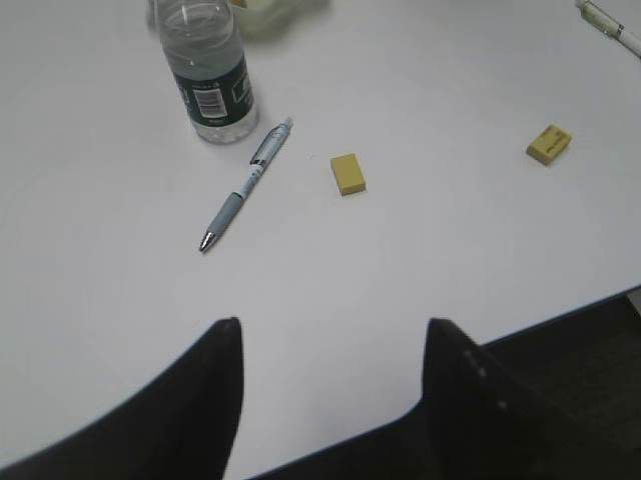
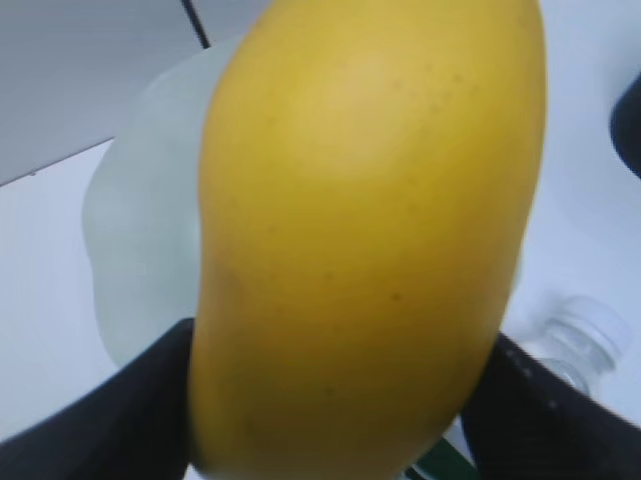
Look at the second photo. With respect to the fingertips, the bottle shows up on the right side of the frame.
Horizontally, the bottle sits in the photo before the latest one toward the left.
